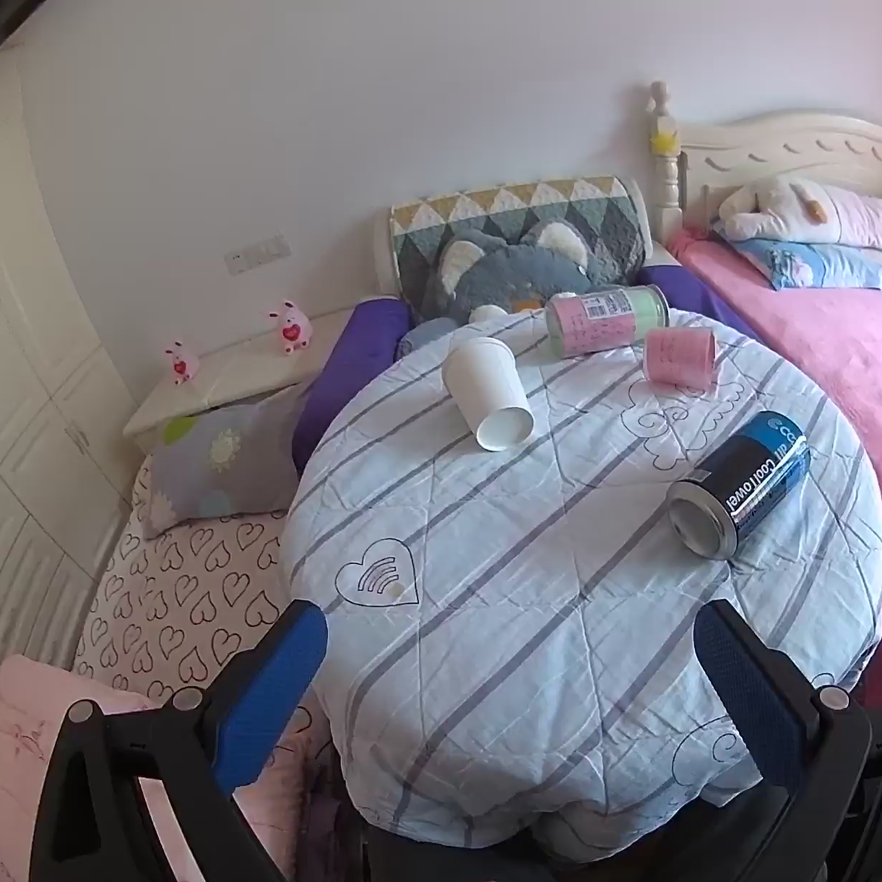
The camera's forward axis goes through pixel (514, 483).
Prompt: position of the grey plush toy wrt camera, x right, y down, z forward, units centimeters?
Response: (-5.9, -47.2, 99.0)

